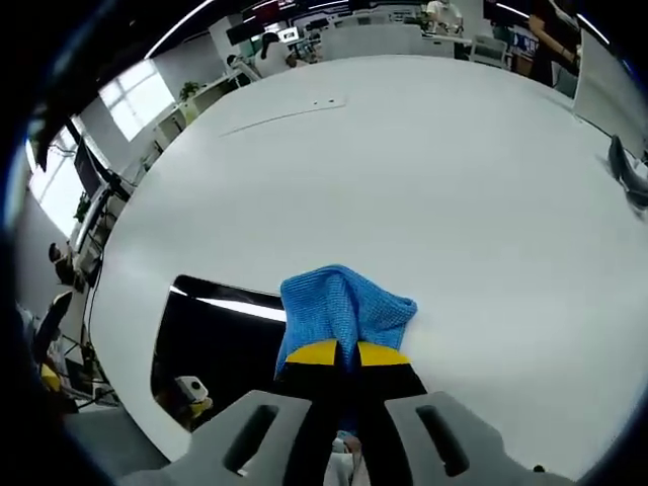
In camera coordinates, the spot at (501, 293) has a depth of 12.6 centimeters.
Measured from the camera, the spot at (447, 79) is 35.5 centimeters away.
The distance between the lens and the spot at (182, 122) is 315.4 centimeters.
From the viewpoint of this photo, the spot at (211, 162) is 31.7 centimeters away.
